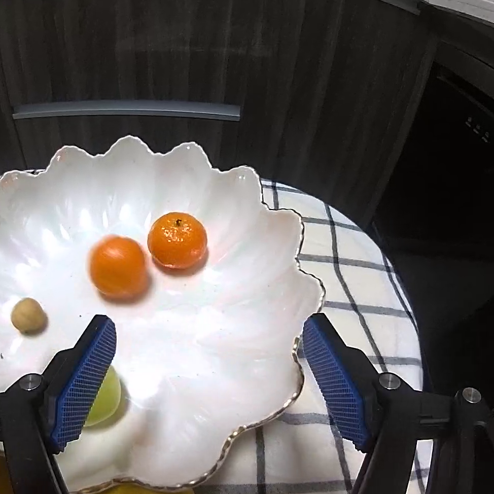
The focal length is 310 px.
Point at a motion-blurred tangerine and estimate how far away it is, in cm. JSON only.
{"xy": [118, 266], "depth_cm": 21.4}
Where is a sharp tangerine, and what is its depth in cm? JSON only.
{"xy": [177, 241], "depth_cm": 23.9}
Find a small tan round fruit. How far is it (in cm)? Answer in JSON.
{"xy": [28, 315], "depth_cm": 20.1}
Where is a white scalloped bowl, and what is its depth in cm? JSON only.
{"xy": [255, 317], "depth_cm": 21.5}
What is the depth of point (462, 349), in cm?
44.4
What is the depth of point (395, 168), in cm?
67.0
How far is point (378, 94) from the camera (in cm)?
58.2
